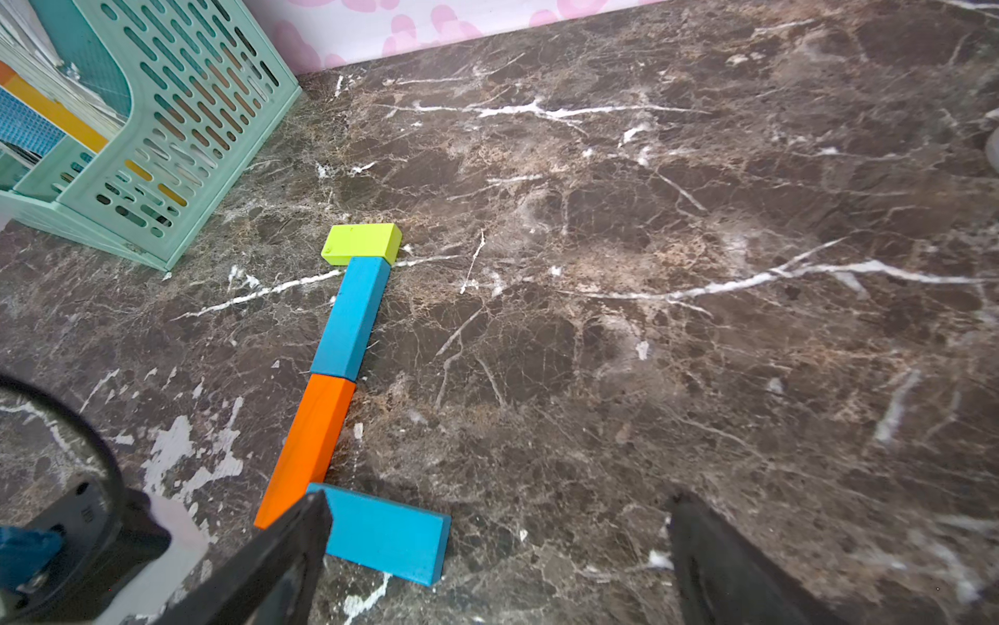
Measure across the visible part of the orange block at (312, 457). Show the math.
Real span ≈ 3.1 cm
Endpoints: (284, 446), (329, 464)
Span in the image = √((329 - 284)² + (464 - 446)²) = 48 px
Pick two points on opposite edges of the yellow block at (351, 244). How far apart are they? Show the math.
Real span ≈ 6.6 cm
Endpoints: (323, 245), (399, 243)
Span in the image = √((399 - 323)² + (245 - 243)²) = 76 px
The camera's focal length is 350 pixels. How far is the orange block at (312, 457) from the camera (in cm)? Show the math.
Distance from the camera = focal length × real span / span in the image = 350 × 3.1 / 48 = 22.6 cm
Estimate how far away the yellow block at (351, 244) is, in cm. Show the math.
Distance from the camera = focal length × real span / span in the image = 350 × 6.6 / 76 = 30.4 cm
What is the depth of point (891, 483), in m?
0.162
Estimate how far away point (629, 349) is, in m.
0.215
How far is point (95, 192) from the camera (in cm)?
29.5
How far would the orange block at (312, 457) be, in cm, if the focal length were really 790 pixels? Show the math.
Distance from the camera = focal length × real span / span in the image = 790 × 3.1 / 48 = 51.0 cm
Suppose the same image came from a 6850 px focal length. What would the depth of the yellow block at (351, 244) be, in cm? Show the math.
Distance from the camera = focal length × real span / span in the image = 6850 × 6.6 / 76 = 594.9 cm
